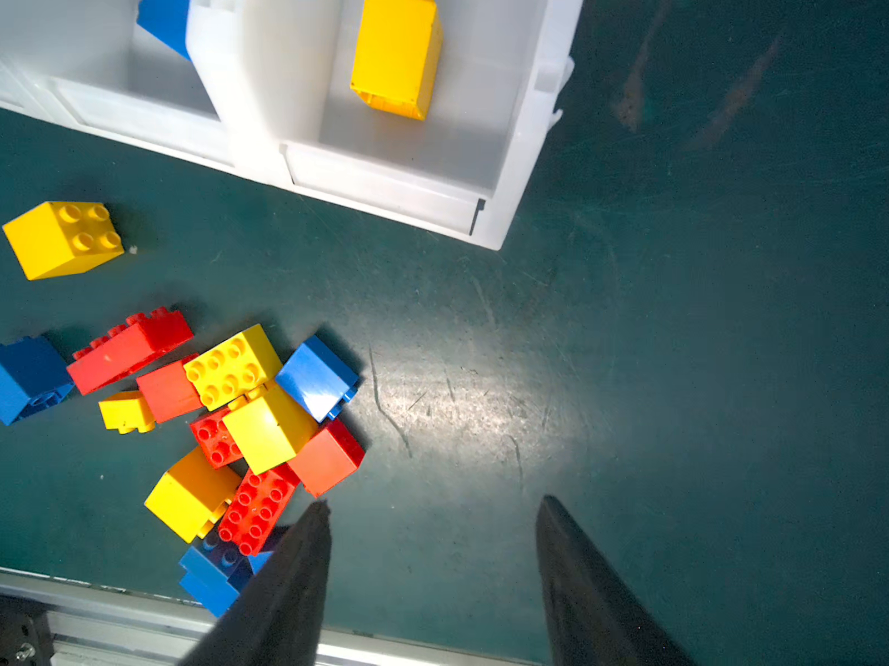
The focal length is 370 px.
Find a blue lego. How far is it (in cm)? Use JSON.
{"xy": [317, 378], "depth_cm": 22.6}
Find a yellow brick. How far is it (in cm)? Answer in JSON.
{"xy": [65, 239], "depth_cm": 21.6}
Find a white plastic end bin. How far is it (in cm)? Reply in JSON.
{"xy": [61, 61], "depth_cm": 18.6}
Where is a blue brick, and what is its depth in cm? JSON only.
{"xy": [161, 26], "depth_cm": 17.8}
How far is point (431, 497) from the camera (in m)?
0.247
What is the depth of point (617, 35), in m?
0.183
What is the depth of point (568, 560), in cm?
7.6
